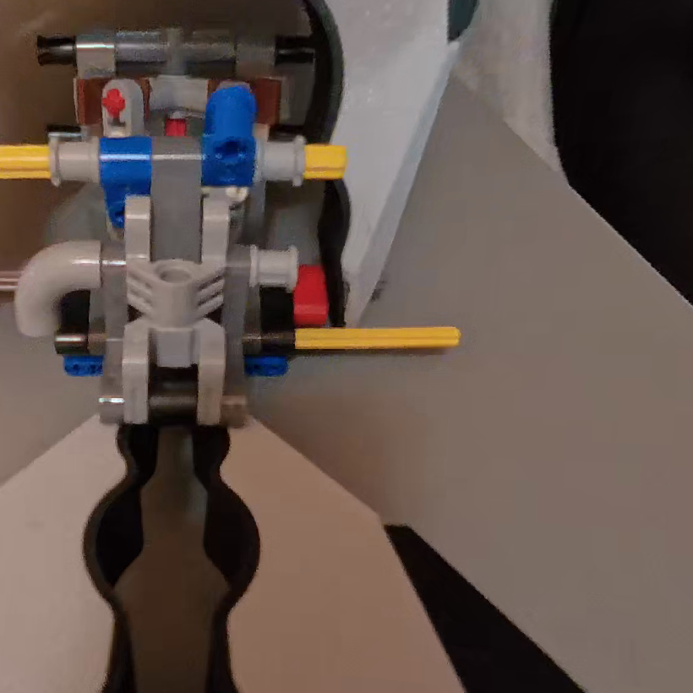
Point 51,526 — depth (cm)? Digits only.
8.6
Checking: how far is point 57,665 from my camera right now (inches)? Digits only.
2.5
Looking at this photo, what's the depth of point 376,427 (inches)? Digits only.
6.9
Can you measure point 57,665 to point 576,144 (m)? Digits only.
0.258
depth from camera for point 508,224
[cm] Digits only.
21.2
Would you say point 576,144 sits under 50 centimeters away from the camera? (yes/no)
Yes.
